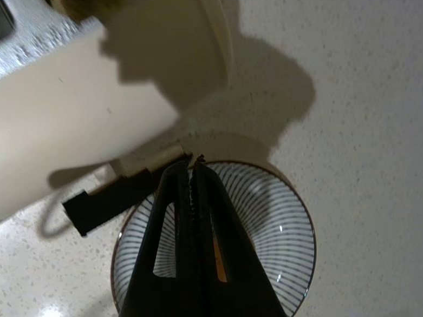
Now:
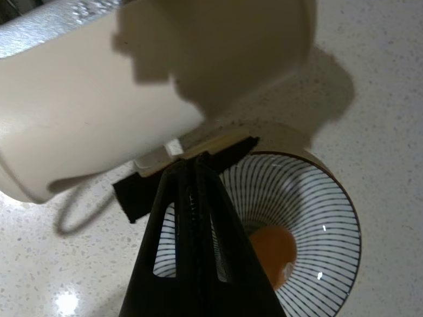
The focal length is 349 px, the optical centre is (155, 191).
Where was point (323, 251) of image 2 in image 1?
[282, 251]
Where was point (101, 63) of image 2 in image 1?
[39, 98]
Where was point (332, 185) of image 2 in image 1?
[285, 189]
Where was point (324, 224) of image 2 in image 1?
[281, 225]
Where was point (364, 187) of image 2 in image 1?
[317, 188]
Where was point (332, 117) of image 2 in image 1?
[282, 125]
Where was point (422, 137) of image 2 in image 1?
[365, 139]
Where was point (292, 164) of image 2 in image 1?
[246, 171]
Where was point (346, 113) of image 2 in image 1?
[294, 120]
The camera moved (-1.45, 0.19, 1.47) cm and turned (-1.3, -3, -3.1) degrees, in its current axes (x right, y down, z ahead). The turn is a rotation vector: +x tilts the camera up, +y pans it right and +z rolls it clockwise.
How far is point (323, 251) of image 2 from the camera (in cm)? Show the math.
Same point in image 1: (282, 251)
Lens distortion: small
Without the rotation = (282, 251) rotated by (1.3, 3, 3.1) degrees = (299, 251)
Shift in x = 299 - 323 = -24 px
Pixels from centre = 299 - 155 = 144 px
Depth = (focal length × move right - pixels from centre × move ahead) / shift = (349 × (-1.45) - 144 × 1.47) / (-24) = (-506.05 - 211.68) / (-24) = -717.73 / (-24) = 29.9 cm
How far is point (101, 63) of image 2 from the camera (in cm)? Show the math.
Same point in image 1: (39, 98)
Lens distortion: small
Without the rotation = (39, 98) rotated by (1.3, 3, 3.1) degrees = (64, 85)
Shift in x = 64 - 101 = -37 px
Pixels from centre = 64 - 155 = -91 px
Depth = (focal length × move right - pixels from centre × move ahead) / shift = (349 × (-1.45) - (-91) × 1.47) / (-37) = (-506.05 - (-133.77)) / (-37) = -372.28 / (-37) = 10.1 cm
